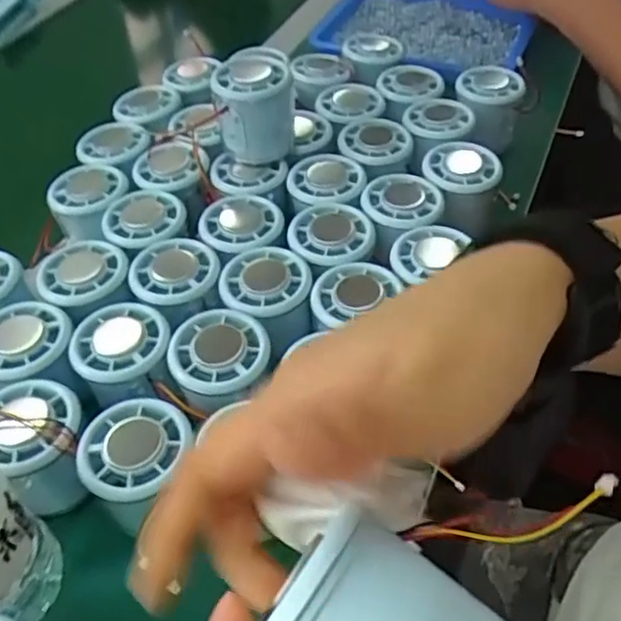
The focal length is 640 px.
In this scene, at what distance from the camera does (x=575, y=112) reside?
71.8 centimetres

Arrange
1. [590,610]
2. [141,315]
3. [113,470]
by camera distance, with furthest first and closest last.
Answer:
[590,610], [141,315], [113,470]

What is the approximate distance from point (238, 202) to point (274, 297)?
0.321 feet

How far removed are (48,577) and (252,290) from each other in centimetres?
19.2

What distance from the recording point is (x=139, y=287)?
0.400m

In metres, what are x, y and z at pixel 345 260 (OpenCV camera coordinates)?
(0.022, -0.032, 0.408)

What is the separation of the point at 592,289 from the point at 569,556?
344 millimetres

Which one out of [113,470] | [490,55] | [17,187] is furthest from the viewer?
[17,187]

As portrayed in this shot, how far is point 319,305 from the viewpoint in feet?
1.262

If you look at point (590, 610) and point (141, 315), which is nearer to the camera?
point (141, 315)

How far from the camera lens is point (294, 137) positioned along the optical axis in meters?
0.488

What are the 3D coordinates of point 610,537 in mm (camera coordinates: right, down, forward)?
(221, 167, 472)

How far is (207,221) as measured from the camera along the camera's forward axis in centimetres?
43.7

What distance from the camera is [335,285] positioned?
1.284 ft

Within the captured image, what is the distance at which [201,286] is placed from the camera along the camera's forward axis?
400 mm

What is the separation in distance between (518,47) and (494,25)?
0.163 ft

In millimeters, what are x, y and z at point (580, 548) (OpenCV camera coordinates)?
(202, 178, 480)

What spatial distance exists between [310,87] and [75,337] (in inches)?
12.05

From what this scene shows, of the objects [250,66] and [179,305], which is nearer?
[179,305]

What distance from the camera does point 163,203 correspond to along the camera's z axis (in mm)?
457

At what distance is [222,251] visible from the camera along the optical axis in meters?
0.422

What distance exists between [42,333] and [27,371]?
26mm

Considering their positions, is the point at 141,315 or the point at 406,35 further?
the point at 406,35
